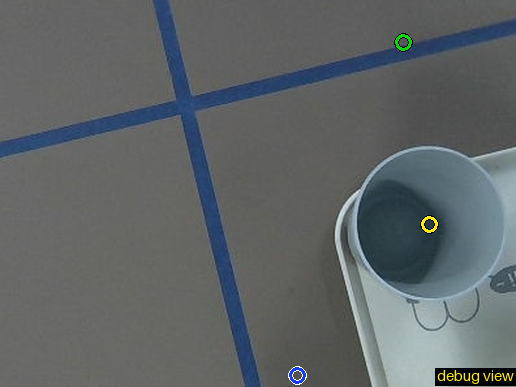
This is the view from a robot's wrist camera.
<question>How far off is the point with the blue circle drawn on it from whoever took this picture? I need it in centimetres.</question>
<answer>37.2 centimeters</answer>
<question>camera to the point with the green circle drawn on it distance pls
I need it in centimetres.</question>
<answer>40.2 centimeters</answer>
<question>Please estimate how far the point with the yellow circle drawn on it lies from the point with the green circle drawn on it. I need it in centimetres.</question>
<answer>12.0 centimeters</answer>
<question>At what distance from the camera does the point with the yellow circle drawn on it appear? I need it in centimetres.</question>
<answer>38.1 centimeters</answer>
